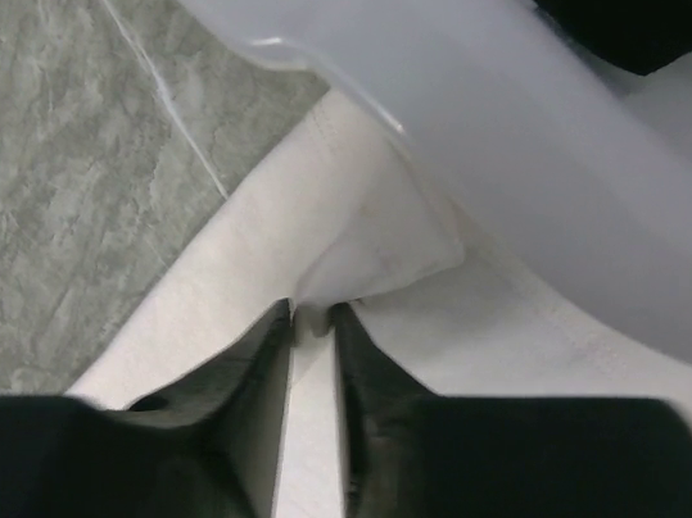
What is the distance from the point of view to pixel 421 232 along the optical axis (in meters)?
0.146

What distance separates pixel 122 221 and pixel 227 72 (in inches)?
2.42

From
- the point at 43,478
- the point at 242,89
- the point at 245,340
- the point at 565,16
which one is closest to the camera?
the point at 43,478

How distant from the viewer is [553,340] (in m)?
0.150

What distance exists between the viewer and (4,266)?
18.0cm

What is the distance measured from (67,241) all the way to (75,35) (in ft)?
0.223

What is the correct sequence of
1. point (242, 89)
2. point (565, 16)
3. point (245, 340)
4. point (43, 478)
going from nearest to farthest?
1. point (43, 478)
2. point (565, 16)
3. point (245, 340)
4. point (242, 89)

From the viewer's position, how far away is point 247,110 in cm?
14.8

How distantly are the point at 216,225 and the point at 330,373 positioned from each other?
0.201 ft

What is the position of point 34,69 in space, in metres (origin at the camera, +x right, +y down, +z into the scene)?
(-0.100, -0.061, 0.157)

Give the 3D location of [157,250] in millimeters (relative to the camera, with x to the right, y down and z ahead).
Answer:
(-63, -3, 167)

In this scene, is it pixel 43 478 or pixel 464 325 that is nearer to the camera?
pixel 43 478

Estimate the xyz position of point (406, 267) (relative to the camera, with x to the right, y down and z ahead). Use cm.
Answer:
(1.8, 0.2, 15.0)

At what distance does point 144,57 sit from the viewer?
14.9 cm

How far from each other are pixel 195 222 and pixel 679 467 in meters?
0.149

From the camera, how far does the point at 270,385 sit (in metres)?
0.117

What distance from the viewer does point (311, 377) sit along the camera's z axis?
0.555ft

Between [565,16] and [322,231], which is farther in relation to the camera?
[322,231]

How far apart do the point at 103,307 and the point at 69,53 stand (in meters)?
0.085

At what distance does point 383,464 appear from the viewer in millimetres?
49

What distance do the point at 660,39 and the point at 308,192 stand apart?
0.099 m

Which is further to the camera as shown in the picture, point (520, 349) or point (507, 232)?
point (520, 349)

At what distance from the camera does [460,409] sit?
1.33 inches
